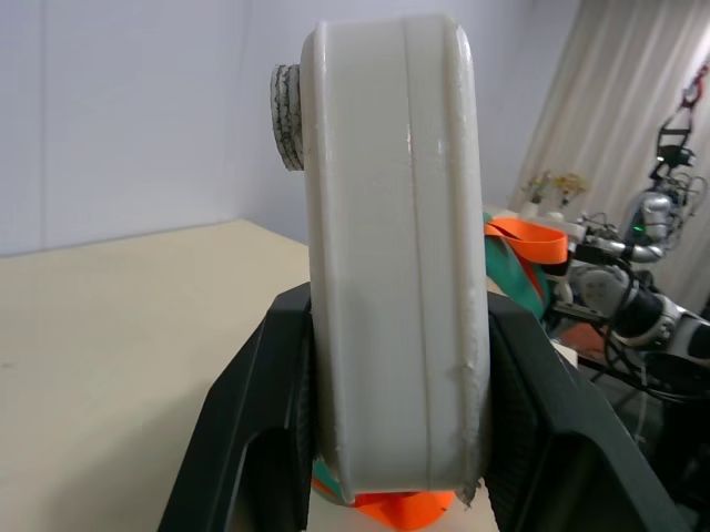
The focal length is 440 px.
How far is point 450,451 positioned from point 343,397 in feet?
0.062

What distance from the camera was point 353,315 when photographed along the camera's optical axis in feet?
0.223

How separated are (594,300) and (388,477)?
1.280ft

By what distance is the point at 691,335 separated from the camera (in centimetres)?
41.8

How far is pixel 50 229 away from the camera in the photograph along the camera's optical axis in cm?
65.4

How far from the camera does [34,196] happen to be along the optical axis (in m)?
0.619

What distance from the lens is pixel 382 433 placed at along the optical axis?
6.8 cm

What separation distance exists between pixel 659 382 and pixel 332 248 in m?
0.534

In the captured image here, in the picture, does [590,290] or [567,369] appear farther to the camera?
[590,290]

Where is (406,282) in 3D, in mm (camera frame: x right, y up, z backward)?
(8, -2, -68)

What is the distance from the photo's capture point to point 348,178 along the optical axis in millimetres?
70

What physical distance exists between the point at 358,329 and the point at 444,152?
0.031m

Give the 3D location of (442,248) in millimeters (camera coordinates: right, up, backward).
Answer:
(13, 3, -67)

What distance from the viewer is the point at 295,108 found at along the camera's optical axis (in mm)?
77

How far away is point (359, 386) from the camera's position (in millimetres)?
68

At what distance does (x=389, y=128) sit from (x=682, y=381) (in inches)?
20.22

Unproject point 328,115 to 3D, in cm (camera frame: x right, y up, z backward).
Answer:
(-0.4, 2.5, -7.0)

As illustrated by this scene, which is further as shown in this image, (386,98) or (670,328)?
(670,328)

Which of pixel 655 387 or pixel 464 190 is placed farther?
pixel 655 387

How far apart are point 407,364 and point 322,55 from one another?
52 mm

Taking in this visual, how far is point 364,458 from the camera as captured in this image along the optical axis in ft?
0.225
